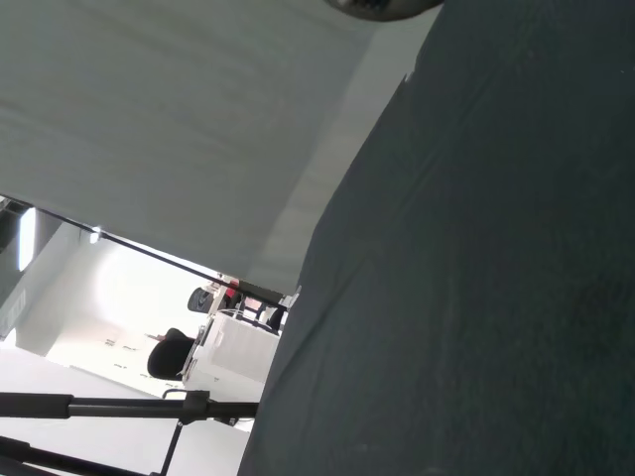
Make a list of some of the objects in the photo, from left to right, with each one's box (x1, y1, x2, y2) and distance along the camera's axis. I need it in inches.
1. black tripod: [0, 391, 258, 476]; 33.3 in
2. gray fabric backdrop: [0, 0, 437, 293]; 78.1 in
3. ceiling light: [18, 208, 37, 272]; 253.6 in
4. white desk: [183, 302, 280, 402]; 108.6 in
5. black office chair: [188, 288, 214, 313]; 263.6 in

